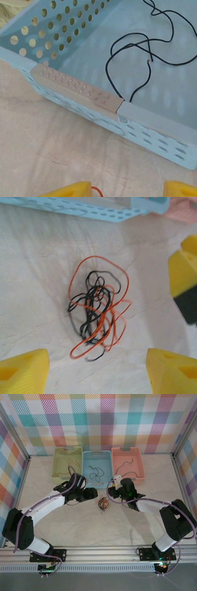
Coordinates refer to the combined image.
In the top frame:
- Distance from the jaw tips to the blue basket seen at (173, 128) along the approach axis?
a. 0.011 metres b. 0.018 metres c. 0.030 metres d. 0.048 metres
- d
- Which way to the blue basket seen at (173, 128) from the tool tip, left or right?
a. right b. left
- a
